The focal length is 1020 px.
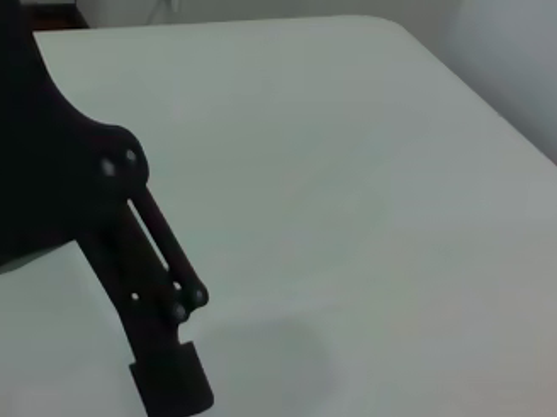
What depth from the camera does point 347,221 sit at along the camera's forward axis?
21.76 inches

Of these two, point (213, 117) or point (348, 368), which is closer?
point (348, 368)

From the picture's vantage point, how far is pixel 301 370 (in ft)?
1.489

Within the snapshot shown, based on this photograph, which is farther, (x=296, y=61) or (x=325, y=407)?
(x=296, y=61)

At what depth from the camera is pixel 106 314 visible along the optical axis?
1.503ft

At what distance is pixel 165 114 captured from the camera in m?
0.607

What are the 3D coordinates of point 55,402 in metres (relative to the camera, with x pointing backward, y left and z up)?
(-0.411, 0.090, -0.079)

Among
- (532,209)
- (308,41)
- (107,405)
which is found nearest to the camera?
(107,405)

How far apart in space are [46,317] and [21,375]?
0.036 meters

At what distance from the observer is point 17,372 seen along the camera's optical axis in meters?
0.420

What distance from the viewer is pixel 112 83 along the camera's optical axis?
62.3 cm

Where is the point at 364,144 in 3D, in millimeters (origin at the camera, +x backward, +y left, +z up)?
(-619, -51, 38)

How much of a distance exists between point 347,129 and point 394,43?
5.34 inches

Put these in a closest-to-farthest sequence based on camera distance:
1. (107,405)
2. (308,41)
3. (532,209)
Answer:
1. (107,405)
2. (532,209)
3. (308,41)

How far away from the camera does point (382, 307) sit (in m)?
0.500

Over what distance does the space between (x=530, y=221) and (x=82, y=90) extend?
0.269 metres

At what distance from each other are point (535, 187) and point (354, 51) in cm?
17.1

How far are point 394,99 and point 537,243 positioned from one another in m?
0.150

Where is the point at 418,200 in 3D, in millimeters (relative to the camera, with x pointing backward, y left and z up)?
(-580, -77, 4)

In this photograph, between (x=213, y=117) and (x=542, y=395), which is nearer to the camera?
(x=542, y=395)

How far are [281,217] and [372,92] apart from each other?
0.540ft

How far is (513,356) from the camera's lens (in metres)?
0.490

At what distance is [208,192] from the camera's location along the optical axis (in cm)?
55.0
